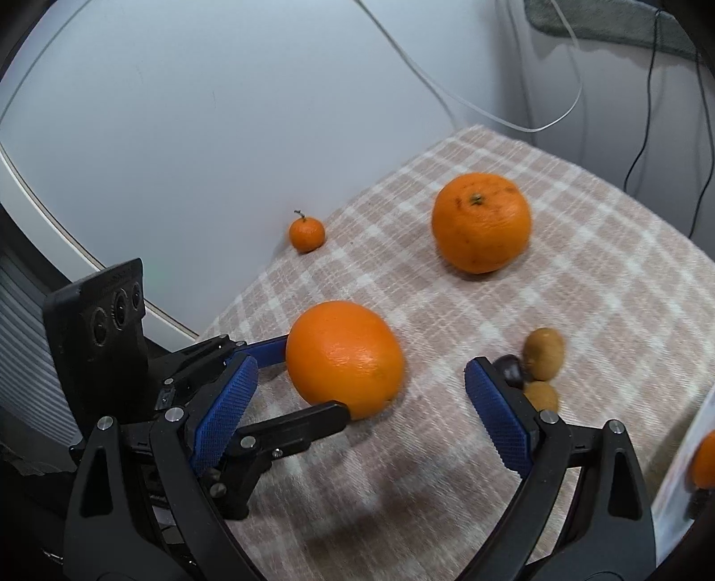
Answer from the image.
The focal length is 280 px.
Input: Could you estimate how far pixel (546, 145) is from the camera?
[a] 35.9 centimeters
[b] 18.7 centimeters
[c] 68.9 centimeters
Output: a
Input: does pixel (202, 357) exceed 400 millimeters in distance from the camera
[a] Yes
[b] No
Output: b
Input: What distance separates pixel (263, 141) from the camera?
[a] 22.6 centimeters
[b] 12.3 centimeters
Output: a
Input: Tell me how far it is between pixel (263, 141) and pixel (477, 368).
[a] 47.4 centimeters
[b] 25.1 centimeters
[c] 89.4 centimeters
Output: b
